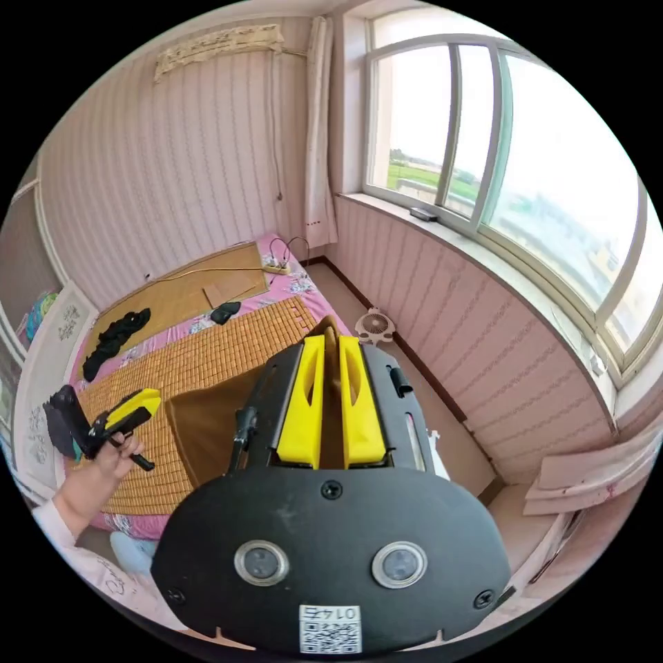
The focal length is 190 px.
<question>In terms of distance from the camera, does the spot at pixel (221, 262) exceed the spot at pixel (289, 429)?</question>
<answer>yes</answer>
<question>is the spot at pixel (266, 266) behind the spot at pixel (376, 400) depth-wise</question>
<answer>yes</answer>
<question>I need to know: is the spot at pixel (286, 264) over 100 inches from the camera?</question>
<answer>no</answer>
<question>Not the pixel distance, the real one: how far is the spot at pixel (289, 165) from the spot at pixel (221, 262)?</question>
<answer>38.5 inches</answer>
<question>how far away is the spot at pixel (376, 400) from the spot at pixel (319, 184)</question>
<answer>65.5 inches</answer>
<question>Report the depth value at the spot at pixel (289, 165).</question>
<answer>47.0 inches</answer>
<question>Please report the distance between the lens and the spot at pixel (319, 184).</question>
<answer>48.0 inches</answer>
